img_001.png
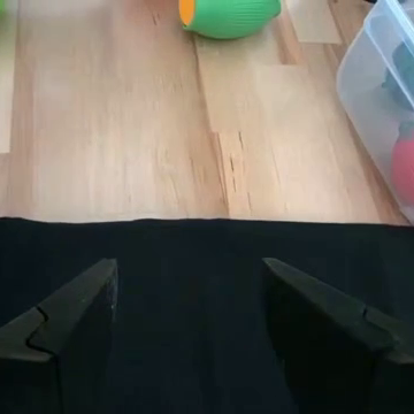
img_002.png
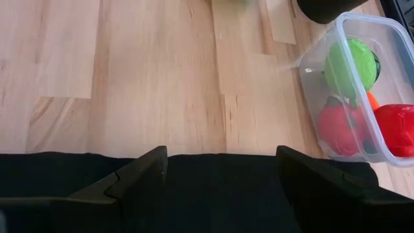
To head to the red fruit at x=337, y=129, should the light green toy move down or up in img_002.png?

down

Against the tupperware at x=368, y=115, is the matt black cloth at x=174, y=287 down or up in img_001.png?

down

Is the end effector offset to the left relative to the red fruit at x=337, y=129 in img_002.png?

yes

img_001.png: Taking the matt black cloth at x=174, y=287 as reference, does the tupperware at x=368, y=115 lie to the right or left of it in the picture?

right

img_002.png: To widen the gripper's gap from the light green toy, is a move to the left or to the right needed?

left

